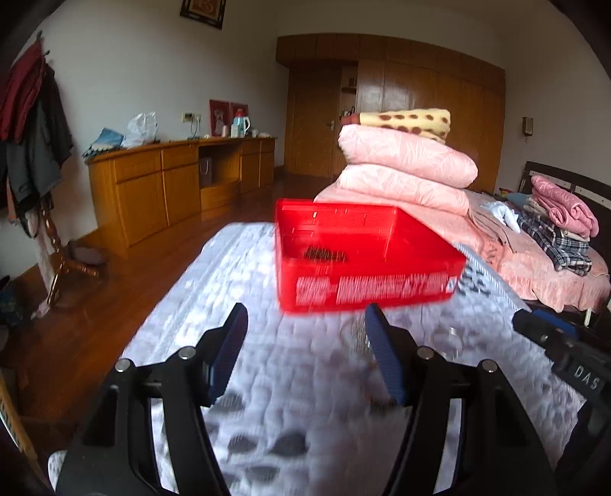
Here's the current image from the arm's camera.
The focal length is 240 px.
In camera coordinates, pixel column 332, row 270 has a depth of 0.234m.
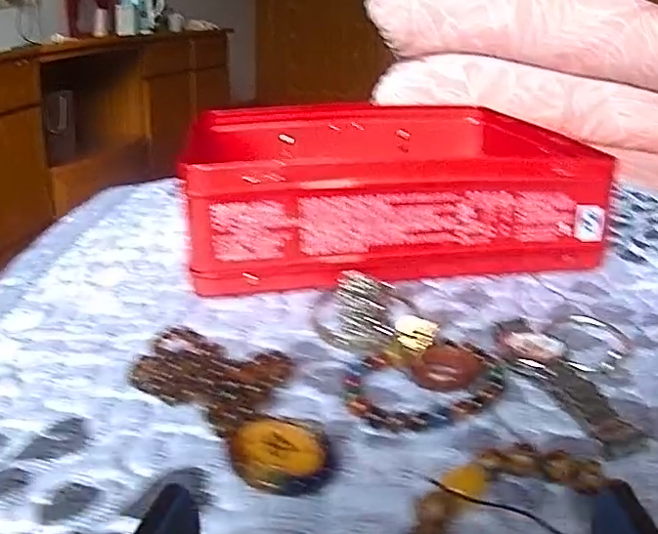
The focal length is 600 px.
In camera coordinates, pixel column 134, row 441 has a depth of 0.201m.
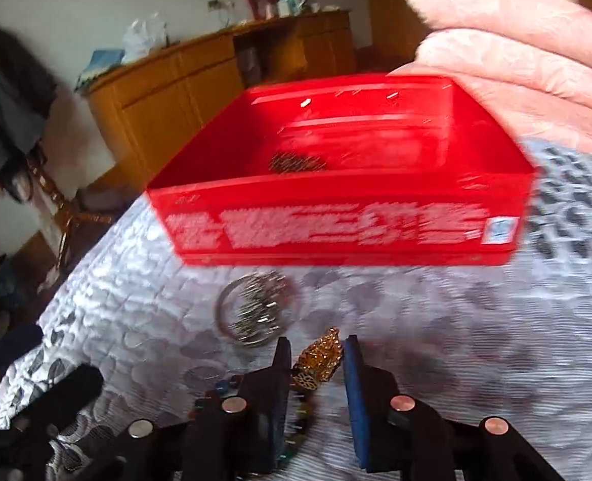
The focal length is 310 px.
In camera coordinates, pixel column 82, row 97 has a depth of 1.364m.
